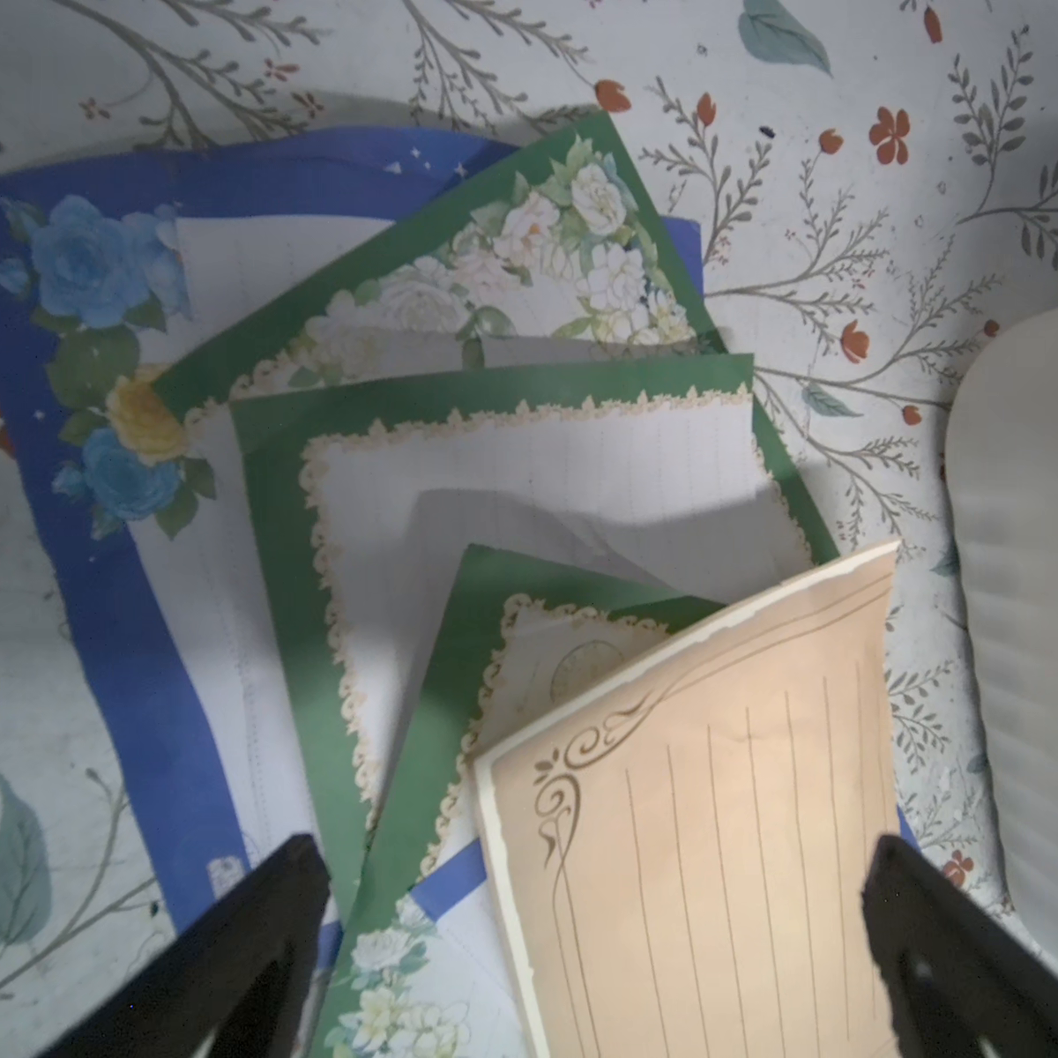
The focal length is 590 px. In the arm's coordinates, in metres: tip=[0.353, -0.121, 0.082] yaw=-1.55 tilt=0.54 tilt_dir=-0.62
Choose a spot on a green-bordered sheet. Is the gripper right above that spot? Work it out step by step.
Green-bordered sheet: pixel (543, 626)
Where the gripper would land: (536, 767)
Offset right in the image: about 0.004 m
Offset up in the image: about 0.028 m
Image right, in the arm's axes = (cos(yaw), sin(yaw)) = (cos(-1.55), sin(-1.55)) = (0.021, -1.000)
Image up, in the arm's axes = (-sin(yaw), cos(yaw)) = (1.000, 0.021)
Move = offset right * image right + offset up * image up = 0.004 * (0.021, -1.000) + 0.028 * (1.000, 0.021) = (0.028, -0.003) m
New position = tip + move = (0.353, -0.121) + (0.028, -0.003) = (0.381, -0.124) m
Length of the move = sqrt(0.028^2 + (-0.003)^2) = 0.028 m
Lined up (within 0.02 m)? 0.028 >= 0.02, so no
